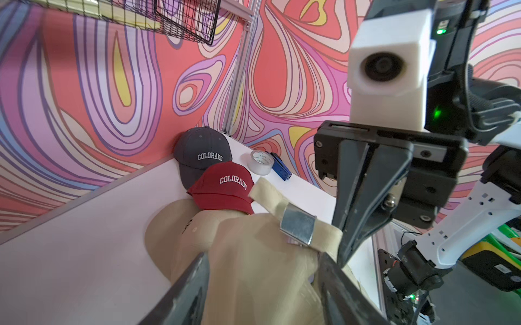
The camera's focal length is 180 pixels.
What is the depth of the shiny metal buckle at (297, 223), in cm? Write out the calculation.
Actual span ≈ 2.0 cm
Edges: (283, 216), (313, 232)
Apparent span = √((313 - 283)² + (232 - 216)²) = 34 px
Distance from the camera = focal length × actual span / apparent span = 180 × 2.0 / 34 = 10.6 cm
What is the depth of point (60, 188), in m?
0.40
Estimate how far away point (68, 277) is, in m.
0.31
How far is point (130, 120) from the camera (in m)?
0.47
